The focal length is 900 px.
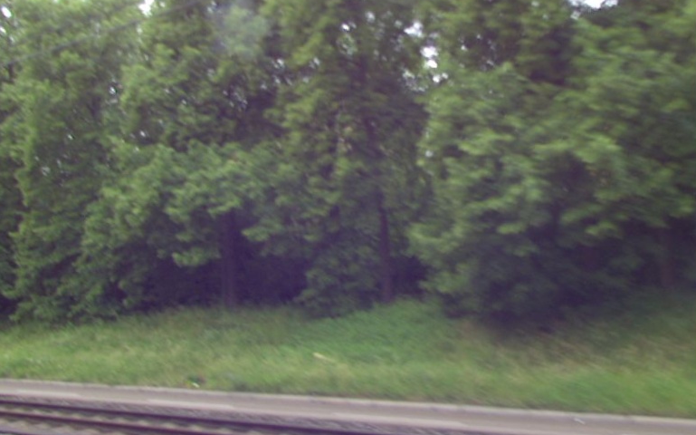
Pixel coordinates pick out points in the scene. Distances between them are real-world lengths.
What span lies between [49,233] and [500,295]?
68.1 ft

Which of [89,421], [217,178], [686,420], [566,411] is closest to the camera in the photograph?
[89,421]

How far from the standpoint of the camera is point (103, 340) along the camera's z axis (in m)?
32.0

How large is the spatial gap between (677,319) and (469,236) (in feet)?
17.2

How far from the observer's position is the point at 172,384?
2665 cm

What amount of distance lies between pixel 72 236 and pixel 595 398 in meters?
24.3

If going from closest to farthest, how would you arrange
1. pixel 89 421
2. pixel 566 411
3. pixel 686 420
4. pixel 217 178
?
pixel 89 421
pixel 686 420
pixel 566 411
pixel 217 178

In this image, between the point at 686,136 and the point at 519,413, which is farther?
the point at 686,136

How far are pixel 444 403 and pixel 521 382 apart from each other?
181 centimetres

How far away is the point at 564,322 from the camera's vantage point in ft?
77.7

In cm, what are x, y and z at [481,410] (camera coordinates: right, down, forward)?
(292, 409, 1958)

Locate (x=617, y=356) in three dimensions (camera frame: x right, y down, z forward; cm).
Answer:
(619, 313, 2089)

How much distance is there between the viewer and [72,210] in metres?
36.6

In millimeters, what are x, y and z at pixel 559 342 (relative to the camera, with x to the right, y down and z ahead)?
(5193, 2979, 22263)

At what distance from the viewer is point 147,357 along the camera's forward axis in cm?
2823

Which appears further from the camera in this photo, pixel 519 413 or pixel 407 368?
pixel 407 368

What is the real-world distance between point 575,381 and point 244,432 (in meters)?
8.71

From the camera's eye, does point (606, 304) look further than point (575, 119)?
Yes

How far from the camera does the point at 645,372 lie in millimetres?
19749

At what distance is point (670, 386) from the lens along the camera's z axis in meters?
18.1

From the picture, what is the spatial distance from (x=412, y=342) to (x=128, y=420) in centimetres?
1157

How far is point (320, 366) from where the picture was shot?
2524cm

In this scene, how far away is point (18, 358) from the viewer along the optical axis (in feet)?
109
